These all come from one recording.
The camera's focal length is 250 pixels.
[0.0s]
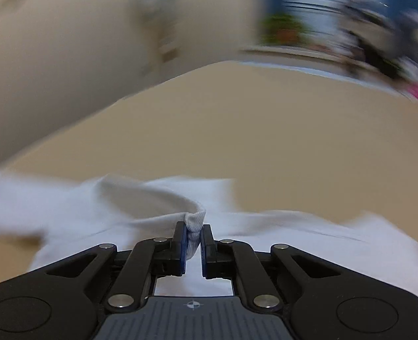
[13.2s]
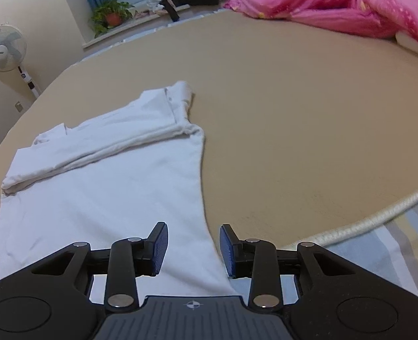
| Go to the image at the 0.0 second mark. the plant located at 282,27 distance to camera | 1.8 m |
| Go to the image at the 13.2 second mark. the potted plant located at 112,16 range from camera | 2.0 m |
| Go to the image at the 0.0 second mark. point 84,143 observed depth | 0.5 m |
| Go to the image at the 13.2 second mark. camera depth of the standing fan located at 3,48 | 1.3 m |
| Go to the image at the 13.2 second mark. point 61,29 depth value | 1.7 m |
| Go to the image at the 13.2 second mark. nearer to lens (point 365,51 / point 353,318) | Point 353,318 |
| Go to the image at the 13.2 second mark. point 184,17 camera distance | 1.8 m |
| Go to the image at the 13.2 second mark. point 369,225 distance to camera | 0.2 m |
